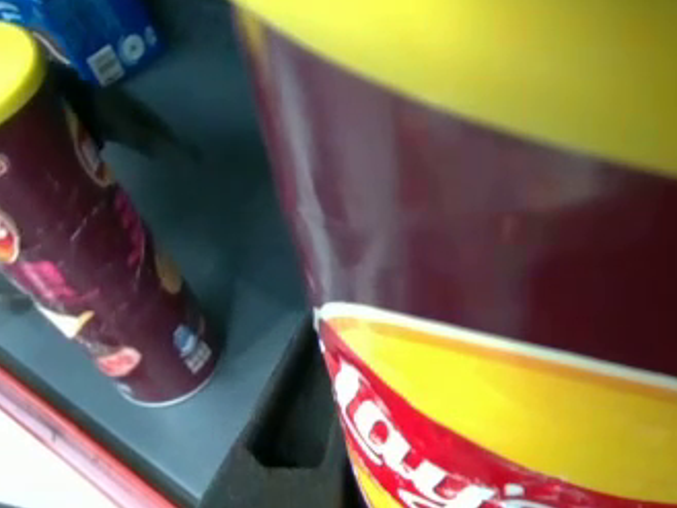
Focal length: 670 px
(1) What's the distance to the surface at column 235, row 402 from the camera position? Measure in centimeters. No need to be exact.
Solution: 32 centimeters.
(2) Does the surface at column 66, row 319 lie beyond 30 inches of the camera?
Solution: No.
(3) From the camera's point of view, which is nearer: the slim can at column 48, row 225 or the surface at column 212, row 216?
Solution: The slim can at column 48, row 225.
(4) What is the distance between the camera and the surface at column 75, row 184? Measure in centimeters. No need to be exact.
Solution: 23 centimeters.
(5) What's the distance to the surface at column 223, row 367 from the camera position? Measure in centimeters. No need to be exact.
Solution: 33 centimeters.
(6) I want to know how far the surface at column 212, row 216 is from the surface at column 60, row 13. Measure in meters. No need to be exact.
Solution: 0.18 meters.
